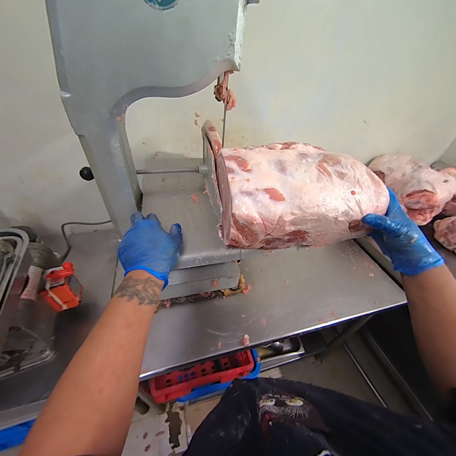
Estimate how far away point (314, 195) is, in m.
0.330
